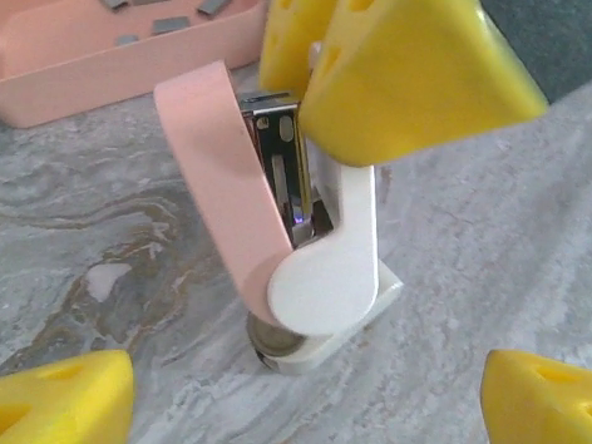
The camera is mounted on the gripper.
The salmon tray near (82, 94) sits 281 mm from the camera.
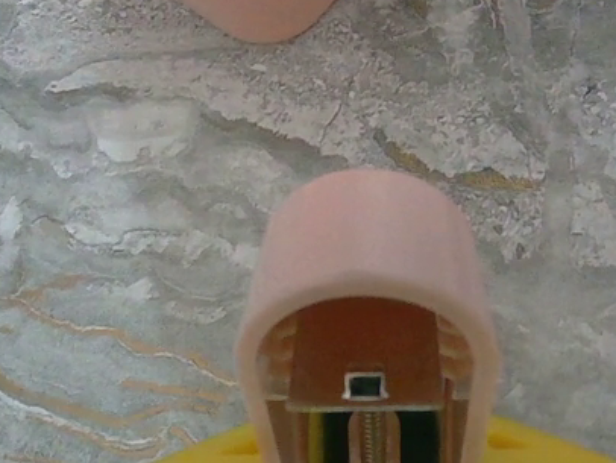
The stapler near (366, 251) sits 48 mm from the camera.
